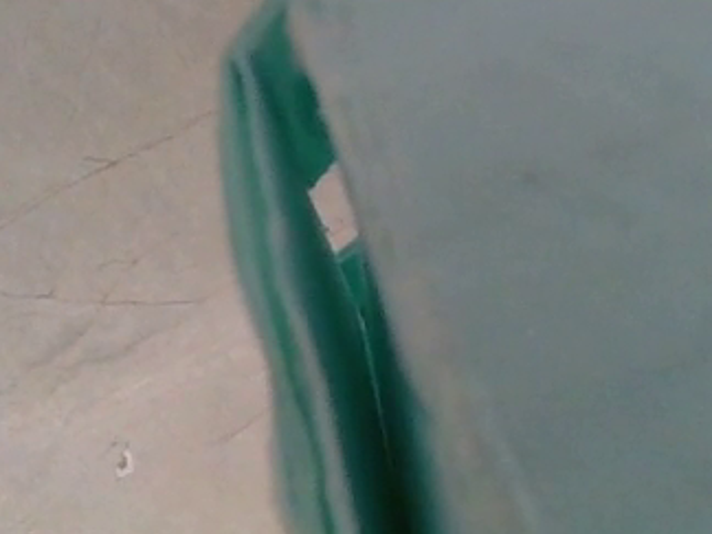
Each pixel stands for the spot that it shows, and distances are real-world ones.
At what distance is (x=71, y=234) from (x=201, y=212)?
37 mm

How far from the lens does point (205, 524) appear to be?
0.293m

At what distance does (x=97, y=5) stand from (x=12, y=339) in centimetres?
9.1

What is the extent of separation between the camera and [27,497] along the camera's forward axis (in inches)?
10.01

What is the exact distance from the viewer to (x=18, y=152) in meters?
0.227

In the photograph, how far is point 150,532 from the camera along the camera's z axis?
281 millimetres

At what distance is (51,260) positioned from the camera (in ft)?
0.785

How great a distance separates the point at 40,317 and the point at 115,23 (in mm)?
81

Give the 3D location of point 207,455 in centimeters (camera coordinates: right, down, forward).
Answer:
(-4.8, 6.1, 28.5)

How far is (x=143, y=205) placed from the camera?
249 millimetres

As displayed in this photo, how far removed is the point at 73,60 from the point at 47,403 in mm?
95

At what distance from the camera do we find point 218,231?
0.867 feet

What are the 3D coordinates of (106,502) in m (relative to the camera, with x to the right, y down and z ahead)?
(-0.075, 0.071, 0.269)

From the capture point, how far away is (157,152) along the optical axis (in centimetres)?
24.7

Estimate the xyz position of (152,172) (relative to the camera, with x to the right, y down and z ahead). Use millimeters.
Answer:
(-56, -26, 248)

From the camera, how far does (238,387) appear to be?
0.285 m
